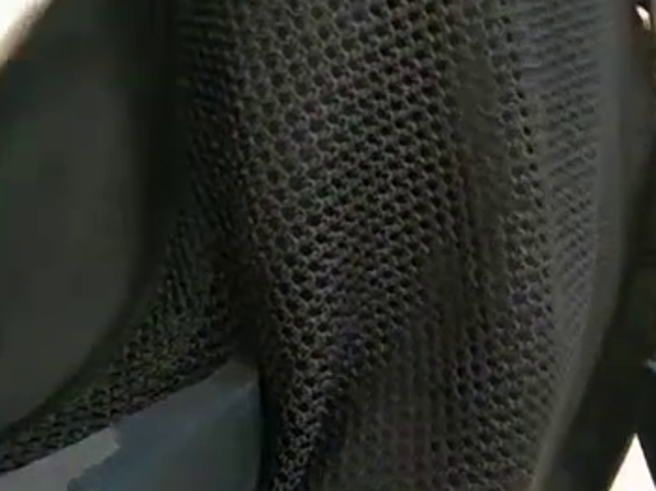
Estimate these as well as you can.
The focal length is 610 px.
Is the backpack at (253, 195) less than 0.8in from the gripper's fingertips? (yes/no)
no
